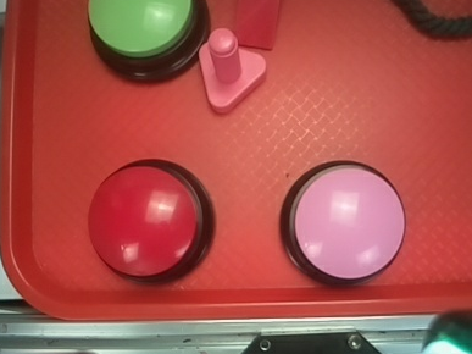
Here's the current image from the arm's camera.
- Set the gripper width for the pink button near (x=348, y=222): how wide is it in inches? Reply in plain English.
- Around 2.9 in across.
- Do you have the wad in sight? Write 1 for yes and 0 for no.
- 0
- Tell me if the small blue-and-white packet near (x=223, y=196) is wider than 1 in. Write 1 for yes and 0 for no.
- I can't see the small blue-and-white packet here.
